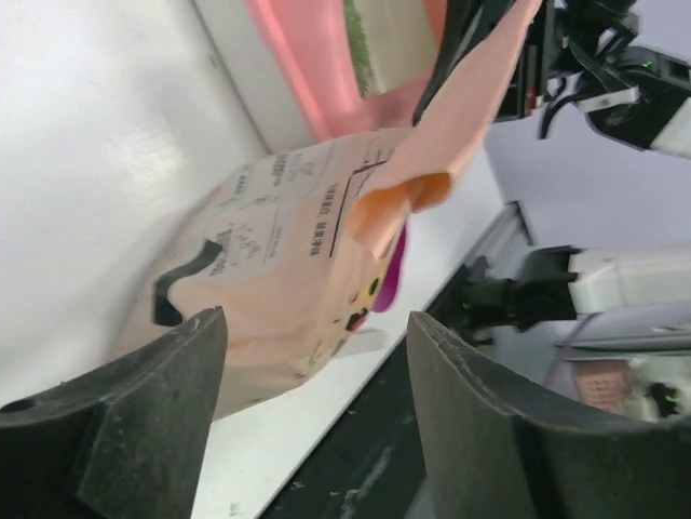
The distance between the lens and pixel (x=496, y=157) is 0.836 meters.
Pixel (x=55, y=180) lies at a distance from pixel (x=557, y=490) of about 0.312 meters.
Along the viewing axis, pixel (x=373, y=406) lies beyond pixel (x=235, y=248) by 0.222 meters.
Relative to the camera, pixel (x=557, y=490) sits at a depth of 0.055 meters.
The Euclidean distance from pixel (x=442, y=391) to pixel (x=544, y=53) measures 0.311 meters.
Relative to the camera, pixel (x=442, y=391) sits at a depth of 0.104 meters.
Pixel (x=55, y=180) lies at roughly 0.280 meters from the camera.
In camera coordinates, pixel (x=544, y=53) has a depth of 0.333 meters.
